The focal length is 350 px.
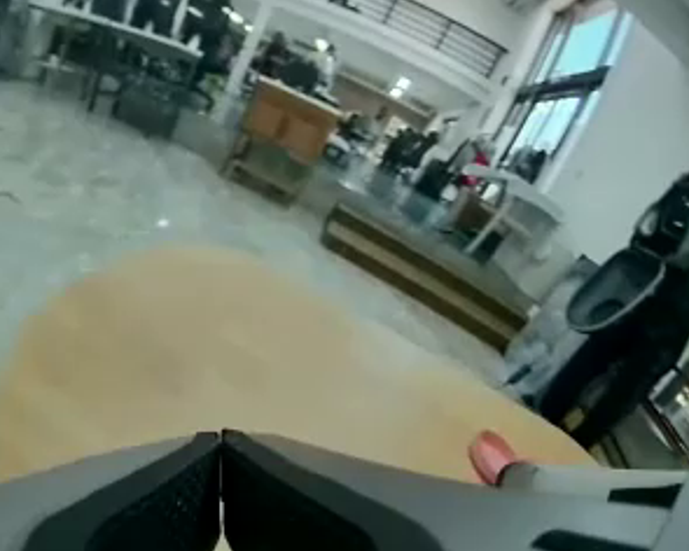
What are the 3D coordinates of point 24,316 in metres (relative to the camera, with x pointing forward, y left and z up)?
(0.622, 0.755, -0.113)

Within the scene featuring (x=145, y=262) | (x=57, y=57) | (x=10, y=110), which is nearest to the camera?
(x=145, y=262)

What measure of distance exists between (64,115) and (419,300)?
2.804 metres

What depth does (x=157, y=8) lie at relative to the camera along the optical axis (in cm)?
256.5

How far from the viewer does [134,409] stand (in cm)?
22.7

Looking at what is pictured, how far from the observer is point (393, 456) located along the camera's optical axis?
358 mm

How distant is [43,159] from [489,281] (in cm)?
316.4

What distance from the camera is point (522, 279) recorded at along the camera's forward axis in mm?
3306

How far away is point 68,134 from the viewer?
163.1cm

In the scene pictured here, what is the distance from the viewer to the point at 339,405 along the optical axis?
0.377 meters

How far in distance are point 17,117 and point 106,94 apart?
1038mm

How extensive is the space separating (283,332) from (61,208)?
1.197 metres

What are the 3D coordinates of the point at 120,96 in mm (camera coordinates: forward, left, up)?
(2408, 1818, 1584)

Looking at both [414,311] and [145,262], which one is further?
[414,311]

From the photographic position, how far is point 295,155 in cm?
234.6

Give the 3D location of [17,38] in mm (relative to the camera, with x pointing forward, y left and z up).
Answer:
(1997, 2904, 2372)

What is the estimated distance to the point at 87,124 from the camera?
6.285ft

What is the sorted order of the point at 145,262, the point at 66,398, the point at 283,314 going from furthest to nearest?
the point at 283,314, the point at 145,262, the point at 66,398

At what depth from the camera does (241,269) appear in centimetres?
49.2

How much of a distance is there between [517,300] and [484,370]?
3.556 feet

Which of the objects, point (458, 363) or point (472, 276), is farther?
point (472, 276)

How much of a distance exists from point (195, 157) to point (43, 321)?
2616 millimetres

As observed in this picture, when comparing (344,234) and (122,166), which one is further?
(344,234)
